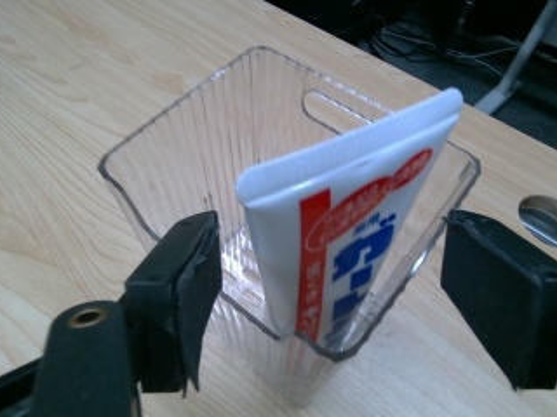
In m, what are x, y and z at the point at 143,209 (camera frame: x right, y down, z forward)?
(-0.057, 0.000, 0.166)

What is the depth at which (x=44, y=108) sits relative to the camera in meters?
0.310

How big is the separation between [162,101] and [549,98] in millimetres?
1804

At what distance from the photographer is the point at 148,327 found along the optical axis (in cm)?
6.8

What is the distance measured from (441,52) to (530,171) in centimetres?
167.1

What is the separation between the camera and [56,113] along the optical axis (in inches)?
12.08

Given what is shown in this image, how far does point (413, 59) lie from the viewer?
5.580 feet

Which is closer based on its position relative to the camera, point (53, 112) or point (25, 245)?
point (25, 245)

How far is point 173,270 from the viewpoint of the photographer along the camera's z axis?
0.070 metres

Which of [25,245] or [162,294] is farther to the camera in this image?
[25,245]

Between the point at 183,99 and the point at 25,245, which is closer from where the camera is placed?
the point at 183,99

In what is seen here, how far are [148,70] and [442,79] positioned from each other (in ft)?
5.221

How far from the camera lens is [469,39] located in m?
1.773

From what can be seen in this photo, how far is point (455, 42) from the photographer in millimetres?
1740

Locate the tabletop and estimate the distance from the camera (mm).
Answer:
(552, 223), 279 mm

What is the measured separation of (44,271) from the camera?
0.740 feet

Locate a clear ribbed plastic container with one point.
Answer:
[194, 157]

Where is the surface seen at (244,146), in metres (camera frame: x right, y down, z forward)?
(-0.018, -0.033, 0.203)

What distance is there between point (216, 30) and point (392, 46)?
1599mm
